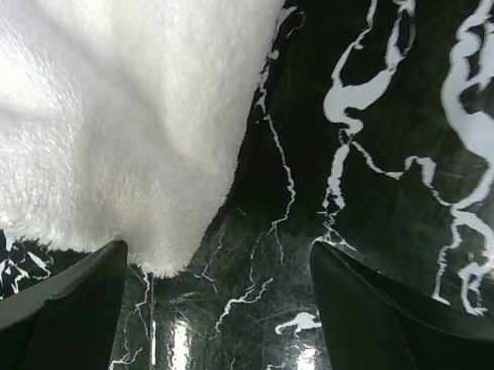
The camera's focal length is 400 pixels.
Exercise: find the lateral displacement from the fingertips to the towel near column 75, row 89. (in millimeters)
Probably 55 millimeters to the left.

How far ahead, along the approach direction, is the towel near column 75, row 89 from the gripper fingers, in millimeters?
51 millimeters ahead.

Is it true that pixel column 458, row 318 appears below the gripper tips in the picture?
Yes.

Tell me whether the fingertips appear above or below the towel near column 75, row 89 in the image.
In the image, the fingertips are below the towel near column 75, row 89.

